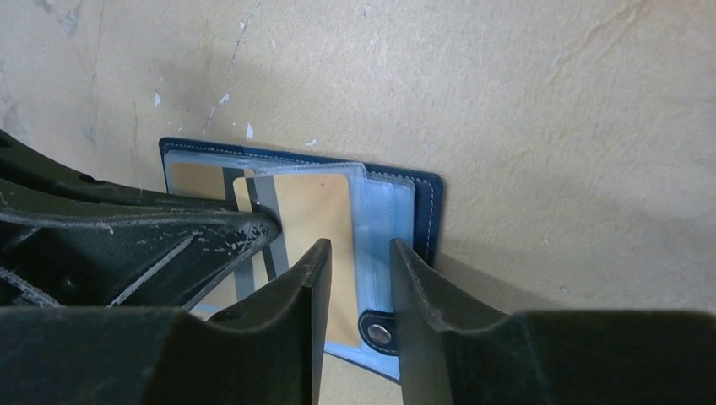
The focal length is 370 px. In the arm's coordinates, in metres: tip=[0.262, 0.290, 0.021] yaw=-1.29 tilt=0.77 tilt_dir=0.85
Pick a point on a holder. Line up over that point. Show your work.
Holder: at (429, 211)
Where the gripper would land: (372, 238)
Error right in the image ~ 0.025 m
Error up in the image ~ 0.014 m
Image right, in the arm's axes = (cos(yaw), sin(yaw)) = (cos(-1.29), sin(-1.29)) = (0.277, -0.961)
Image up, in the arm's axes = (-sin(yaw), cos(yaw)) = (0.961, 0.277)
Move = error right * image right + error up * image up = 0.025 * (0.277, -0.961) + 0.014 * (0.961, 0.277) = (0.020, -0.020) m
Goal = tip + move = (0.262, 0.290) + (0.020, -0.020) = (0.282, 0.270) m
Distance to move = sqrt(0.020**2 + (-0.020)**2) = 0.028 m
Lined up already (within 0.02 m)? 0.028 >= 0.02, so no
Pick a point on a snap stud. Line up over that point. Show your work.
Snap stud: at (378, 333)
Where the gripper would land: (372, 238)
Error right in the image ~ 0.003 m
Error up in the image ~ -0.048 m
Image right, in the arm's axes = (cos(yaw), sin(yaw)) = (cos(-1.29), sin(-1.29)) = (0.277, -0.961)
Image up, in the arm's axes = (-sin(yaw), cos(yaw)) = (0.961, 0.277)
Move = error right * image right + error up * image up = 0.003 * (0.277, -0.961) + (-0.048) * (0.961, 0.277) = (-0.045, -0.016) m
Goal = tip + move = (0.262, 0.290) + (-0.045, -0.016) = (0.217, 0.274) m
Distance to move = sqrt((-0.045)**2 + (-0.016)**2) = 0.048 m
Lined up already (within 0.02 m)? 0.048 >= 0.02, so no
